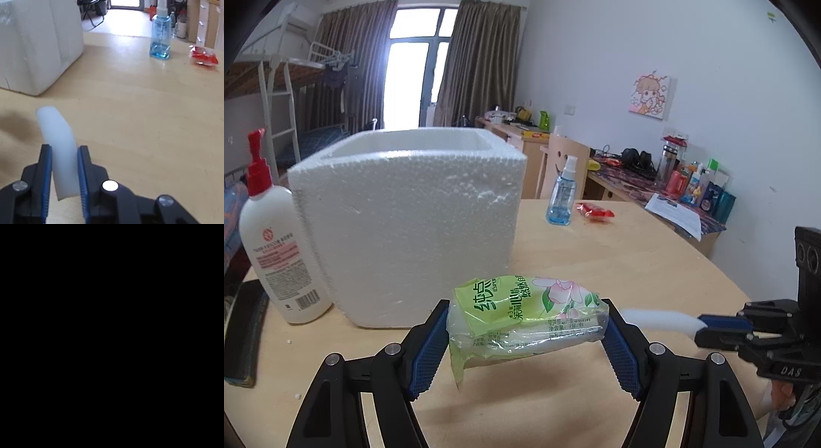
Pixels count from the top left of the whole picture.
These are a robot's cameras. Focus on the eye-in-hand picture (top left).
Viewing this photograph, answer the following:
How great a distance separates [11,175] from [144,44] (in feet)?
1.248

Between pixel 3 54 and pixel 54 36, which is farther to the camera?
pixel 54 36

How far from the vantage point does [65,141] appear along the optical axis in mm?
122

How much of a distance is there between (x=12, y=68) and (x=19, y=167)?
0.153 m

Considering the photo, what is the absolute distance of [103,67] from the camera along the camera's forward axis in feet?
1.111

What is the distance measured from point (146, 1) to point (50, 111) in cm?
370.6

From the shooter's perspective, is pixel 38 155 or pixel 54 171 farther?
pixel 38 155

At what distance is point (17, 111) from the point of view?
9.98 inches

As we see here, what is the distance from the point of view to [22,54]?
225 mm

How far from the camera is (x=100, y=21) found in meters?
2.747

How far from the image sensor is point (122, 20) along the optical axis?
280.3cm

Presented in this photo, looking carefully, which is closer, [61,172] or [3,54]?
[61,172]

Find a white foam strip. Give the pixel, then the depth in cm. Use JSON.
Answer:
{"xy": [59, 139], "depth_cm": 12.2}

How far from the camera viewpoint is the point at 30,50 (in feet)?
0.761

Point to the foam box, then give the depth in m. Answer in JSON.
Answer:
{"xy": [30, 39], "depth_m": 0.227}

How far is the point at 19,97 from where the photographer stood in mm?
278

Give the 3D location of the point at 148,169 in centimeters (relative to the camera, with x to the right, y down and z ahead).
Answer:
(4.2, 6.2, 19.4)

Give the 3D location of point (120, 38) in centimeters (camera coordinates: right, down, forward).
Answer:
(2.7, -18.2, 44.1)

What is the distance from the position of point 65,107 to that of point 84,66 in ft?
0.385
